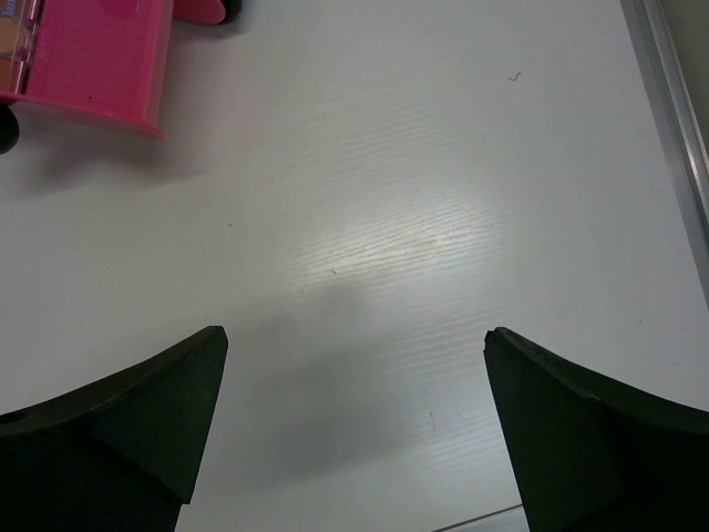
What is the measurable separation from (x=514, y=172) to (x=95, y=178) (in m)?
0.287

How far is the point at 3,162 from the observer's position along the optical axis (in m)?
0.287

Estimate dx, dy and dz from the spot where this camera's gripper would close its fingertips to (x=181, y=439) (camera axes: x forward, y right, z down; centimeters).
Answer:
(-3.7, -4.4, 2.2)

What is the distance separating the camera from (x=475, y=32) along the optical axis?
1.011 ft

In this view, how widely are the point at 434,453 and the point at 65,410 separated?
26.1cm

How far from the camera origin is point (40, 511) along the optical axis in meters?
0.063

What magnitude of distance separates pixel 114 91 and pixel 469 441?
302mm

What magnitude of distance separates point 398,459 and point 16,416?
0.256 meters

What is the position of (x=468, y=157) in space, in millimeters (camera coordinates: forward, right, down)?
(304, 74, -79)

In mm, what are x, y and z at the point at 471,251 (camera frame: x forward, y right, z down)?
(302, 75, -14)

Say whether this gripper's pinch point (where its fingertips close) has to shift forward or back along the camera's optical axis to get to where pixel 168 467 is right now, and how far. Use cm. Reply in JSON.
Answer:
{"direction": "back", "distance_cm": 4.5}

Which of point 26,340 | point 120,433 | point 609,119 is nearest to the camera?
point 120,433

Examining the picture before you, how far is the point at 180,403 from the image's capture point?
111 mm

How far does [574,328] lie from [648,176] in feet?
0.404

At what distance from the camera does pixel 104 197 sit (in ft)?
0.952

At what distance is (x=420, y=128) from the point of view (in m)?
0.303

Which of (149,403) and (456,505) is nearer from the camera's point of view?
(149,403)

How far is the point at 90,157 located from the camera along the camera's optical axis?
0.953ft

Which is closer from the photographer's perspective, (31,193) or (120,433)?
(120,433)

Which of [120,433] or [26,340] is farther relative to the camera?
[26,340]

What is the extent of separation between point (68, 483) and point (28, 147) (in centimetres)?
30.5

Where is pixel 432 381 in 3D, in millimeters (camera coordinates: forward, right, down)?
(298, 48, 75)

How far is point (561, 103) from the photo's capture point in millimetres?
310

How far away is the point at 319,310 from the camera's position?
0.969ft

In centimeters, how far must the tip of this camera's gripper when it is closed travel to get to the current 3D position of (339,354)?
15.1

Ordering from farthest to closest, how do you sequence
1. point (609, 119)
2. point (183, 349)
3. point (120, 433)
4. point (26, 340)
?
1. point (609, 119)
2. point (26, 340)
3. point (183, 349)
4. point (120, 433)

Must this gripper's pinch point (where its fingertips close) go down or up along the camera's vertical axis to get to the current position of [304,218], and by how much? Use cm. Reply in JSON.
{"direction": "up", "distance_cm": 5.7}
